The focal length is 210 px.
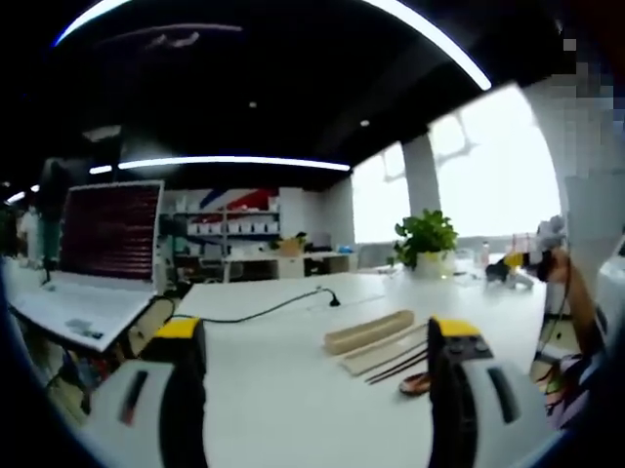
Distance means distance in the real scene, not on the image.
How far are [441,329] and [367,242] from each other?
13.759 ft

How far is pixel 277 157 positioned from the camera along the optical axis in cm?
371.7

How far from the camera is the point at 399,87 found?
79.74 inches

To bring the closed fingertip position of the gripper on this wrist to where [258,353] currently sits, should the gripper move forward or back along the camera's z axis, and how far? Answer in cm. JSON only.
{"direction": "forward", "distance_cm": 21.0}

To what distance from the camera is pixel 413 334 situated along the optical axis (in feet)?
1.217

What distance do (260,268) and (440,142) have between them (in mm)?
3700

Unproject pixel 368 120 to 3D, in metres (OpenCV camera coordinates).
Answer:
(0.757, -1.661, 2.675)

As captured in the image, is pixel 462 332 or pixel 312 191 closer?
pixel 462 332

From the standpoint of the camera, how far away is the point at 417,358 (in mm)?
277

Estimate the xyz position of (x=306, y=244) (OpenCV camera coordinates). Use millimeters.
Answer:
(-211, 230, 3635)

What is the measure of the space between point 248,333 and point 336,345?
221 millimetres

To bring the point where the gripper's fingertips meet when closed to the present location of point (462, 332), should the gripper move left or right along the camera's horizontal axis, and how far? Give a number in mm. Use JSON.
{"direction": "right", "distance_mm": 72}

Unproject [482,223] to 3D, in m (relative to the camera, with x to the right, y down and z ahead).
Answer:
(1.990, -0.091, 1.877)

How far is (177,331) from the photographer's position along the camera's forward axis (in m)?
0.076

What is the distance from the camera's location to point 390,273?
117.7cm

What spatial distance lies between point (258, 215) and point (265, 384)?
5.037 metres

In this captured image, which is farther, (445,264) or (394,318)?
(445,264)

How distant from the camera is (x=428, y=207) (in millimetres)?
2708

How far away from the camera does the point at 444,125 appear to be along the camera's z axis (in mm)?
2249

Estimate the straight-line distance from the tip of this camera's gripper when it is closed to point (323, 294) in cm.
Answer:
70.3

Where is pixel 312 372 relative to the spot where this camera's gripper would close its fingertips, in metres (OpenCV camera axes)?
(-0.007, 0.181, 0.151)

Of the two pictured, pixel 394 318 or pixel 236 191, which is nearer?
pixel 394 318

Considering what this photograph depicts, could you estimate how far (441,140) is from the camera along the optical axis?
235.5cm

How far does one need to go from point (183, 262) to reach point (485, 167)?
236.60 inches

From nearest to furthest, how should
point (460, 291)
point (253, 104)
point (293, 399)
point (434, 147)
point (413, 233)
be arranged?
point (293, 399), point (460, 291), point (413, 233), point (253, 104), point (434, 147)

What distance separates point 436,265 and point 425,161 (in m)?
2.424

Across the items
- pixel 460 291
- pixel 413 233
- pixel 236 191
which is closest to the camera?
pixel 460 291
